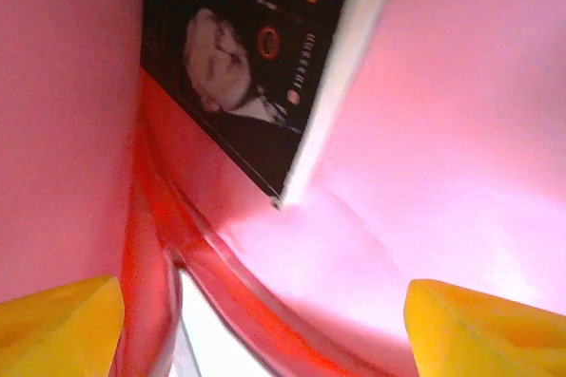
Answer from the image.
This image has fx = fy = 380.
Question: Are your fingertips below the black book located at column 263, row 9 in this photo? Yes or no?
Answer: Yes

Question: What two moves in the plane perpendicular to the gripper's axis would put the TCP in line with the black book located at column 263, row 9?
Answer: 0.001 m left / 0.055 m up

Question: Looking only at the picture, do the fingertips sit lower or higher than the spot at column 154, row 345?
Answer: Higher

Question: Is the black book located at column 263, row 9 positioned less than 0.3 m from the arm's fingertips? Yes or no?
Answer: Yes

